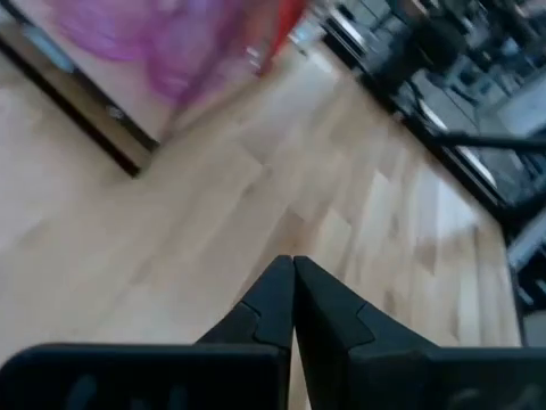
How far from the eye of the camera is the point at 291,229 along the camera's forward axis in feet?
1.170

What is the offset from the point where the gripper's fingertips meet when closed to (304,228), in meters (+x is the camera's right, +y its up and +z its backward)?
(0.024, -0.003, -0.260)

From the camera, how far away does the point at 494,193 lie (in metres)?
0.737

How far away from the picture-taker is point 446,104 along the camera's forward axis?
12.146ft

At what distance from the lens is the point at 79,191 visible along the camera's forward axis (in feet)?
0.805

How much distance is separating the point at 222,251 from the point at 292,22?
219mm

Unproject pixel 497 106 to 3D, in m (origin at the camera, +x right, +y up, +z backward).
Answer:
(3.061, 1.342, -5.086)

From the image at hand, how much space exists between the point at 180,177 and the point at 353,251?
20.3 centimetres

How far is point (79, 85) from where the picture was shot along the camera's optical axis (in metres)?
0.267

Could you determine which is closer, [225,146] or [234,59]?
[234,59]

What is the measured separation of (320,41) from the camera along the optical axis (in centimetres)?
64.2

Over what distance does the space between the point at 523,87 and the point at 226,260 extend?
591.2cm

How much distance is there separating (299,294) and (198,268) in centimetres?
20.0

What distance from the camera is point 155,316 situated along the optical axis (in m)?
0.236

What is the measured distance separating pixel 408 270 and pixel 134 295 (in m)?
0.331

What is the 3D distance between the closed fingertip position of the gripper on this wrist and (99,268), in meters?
0.169

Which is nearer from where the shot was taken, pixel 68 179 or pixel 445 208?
pixel 68 179

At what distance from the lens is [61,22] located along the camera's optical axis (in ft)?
0.796

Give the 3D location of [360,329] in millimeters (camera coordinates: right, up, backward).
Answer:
(15, -21, -64)

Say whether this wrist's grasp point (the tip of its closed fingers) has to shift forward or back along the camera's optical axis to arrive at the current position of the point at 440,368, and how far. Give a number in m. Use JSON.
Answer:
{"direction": "back", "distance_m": 0.074}

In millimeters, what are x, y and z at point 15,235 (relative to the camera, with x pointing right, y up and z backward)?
(-151, -18, -209)

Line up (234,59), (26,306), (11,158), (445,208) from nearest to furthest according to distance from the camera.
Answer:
(26,306)
(11,158)
(234,59)
(445,208)

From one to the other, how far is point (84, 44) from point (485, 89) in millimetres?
3314

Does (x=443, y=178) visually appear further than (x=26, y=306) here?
Yes

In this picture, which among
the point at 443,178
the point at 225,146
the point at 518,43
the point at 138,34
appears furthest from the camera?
the point at 518,43

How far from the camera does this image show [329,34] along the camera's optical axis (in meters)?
0.649

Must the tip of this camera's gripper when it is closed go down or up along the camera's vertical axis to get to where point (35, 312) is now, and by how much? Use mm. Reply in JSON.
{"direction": "down", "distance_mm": 39}
